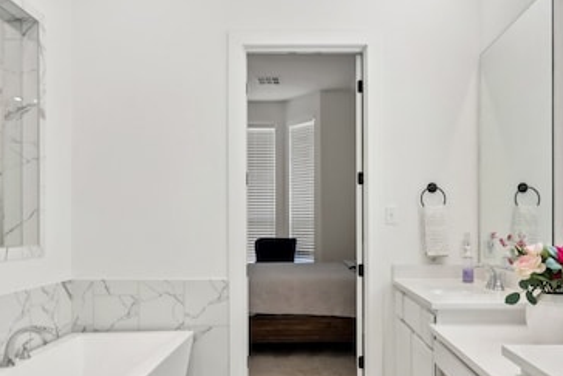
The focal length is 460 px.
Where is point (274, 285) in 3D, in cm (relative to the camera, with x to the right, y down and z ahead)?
(-6, 86, 402)

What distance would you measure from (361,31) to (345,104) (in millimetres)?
3475

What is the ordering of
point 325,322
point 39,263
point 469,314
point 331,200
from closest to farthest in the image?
point 469,314
point 39,263
point 325,322
point 331,200

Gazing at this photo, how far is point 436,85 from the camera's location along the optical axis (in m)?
2.91

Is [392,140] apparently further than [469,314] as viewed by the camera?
Yes

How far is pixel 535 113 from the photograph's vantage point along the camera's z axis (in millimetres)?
2160

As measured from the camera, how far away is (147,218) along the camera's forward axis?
2918mm

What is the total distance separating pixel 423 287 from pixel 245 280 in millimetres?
1080

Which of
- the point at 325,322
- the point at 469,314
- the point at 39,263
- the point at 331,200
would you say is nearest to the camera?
the point at 469,314

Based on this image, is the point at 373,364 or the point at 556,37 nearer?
the point at 556,37

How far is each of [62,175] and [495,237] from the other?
8.41 feet

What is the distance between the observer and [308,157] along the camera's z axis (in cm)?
654

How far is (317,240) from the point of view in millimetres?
6297

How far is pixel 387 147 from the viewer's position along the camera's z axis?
2.88 meters

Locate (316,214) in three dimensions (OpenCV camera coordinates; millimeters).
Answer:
(490, 376, 6377)

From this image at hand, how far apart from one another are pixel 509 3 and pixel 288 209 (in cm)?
452

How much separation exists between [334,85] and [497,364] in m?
5.15

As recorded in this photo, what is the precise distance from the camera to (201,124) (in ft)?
9.66

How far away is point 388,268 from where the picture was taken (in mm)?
2823

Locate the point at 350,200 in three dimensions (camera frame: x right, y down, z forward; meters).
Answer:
(0.95, 0.18, 6.30)

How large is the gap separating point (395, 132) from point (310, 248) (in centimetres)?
371

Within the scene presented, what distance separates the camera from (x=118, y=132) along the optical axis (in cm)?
297
